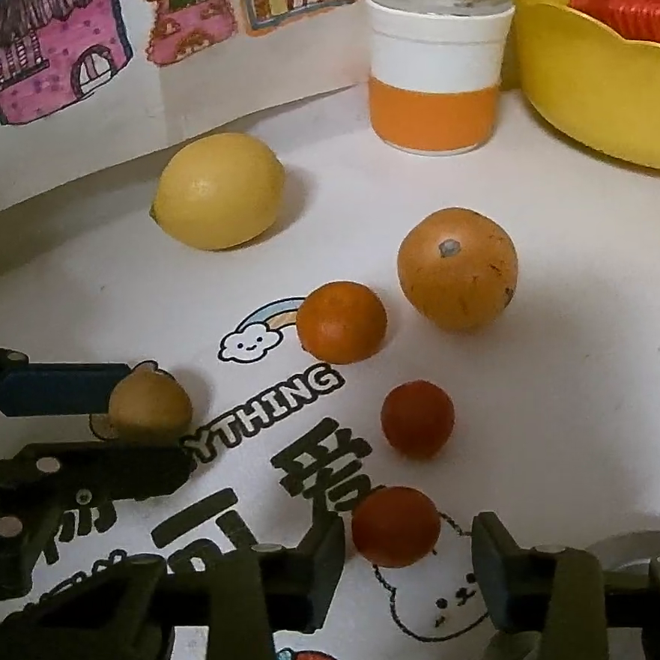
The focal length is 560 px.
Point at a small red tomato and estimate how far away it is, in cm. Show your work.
Position in the image: (395, 522)
Opposite edges: (396, 487), (396, 567)
Apparent span = 567 − 487 = 80 px
Real span ≈ 2.3 cm
Distance from the camera = focal length × real span ÷ apparent span = 560 × 2.3 ÷ 80 = 16.1 cm
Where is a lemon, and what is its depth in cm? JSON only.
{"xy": [220, 191], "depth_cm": 22.3}
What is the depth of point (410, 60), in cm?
26.5
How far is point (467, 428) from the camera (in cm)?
19.8
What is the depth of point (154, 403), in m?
0.175
